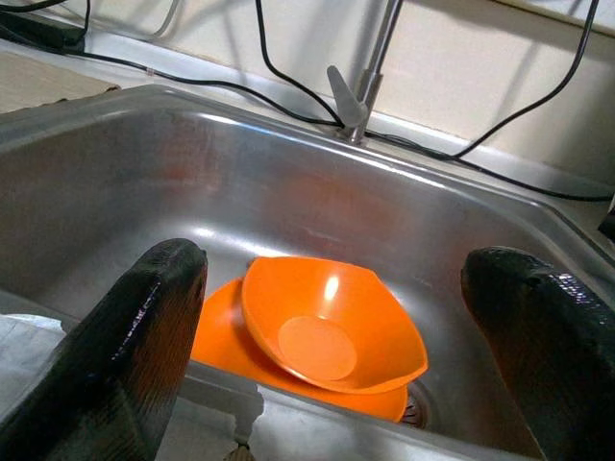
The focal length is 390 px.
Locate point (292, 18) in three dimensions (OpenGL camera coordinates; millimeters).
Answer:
(-21, 275, -512)

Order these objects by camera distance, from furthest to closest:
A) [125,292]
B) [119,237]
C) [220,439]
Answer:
1. [119,237]
2. [220,439]
3. [125,292]

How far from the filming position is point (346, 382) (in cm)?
38.4

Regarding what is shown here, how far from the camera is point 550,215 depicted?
46.0 cm

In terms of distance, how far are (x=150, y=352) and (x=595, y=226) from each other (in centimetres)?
53.9

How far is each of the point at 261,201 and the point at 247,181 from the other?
3.2cm

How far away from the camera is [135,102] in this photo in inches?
16.45

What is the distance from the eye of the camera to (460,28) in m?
0.484

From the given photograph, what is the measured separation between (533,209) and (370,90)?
0.247 meters

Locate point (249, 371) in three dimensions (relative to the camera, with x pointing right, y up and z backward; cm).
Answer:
(-5.5, -13.8, -35.9)

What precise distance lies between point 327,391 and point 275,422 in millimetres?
229

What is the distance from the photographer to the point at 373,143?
0.534m

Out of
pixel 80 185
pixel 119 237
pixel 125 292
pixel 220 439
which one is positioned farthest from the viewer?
pixel 119 237

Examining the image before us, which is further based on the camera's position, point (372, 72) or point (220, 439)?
point (372, 72)

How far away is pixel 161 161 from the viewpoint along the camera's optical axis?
450 millimetres

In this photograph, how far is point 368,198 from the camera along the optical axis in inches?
19.36

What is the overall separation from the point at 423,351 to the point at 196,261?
344 millimetres

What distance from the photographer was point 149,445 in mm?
66

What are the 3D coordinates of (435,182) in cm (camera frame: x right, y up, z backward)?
(15.6, 5.0, -46.9)

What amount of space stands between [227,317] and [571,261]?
349mm

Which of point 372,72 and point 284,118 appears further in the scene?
point 284,118

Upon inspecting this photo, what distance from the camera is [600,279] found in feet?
1.113

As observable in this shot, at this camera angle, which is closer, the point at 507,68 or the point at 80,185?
the point at 80,185
